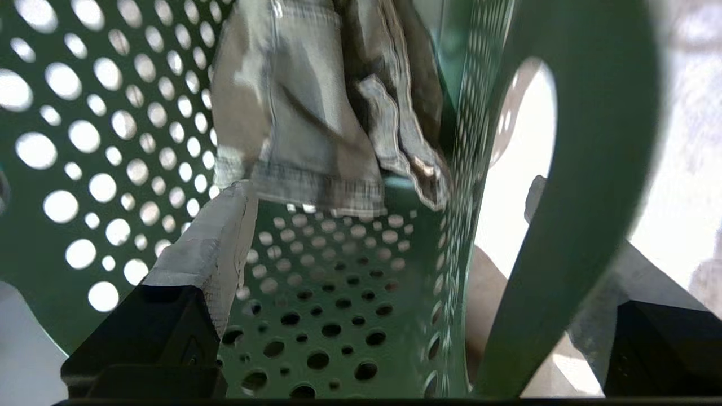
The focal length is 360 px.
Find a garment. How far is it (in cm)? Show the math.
Location: (296, 144)
Opposite edges: (214, 107), (413, 107)
Size in pixels = 413 - 214 = 199 px
True size ≈ 18.6 cm
Distance from the camera = focal length * true size / size in pixels = 360 * 18.6 / 199 = 33.6 cm
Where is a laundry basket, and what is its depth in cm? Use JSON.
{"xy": [347, 322], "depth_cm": 32.8}
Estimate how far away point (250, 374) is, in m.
0.297
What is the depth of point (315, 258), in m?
0.396
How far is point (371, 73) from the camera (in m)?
0.330
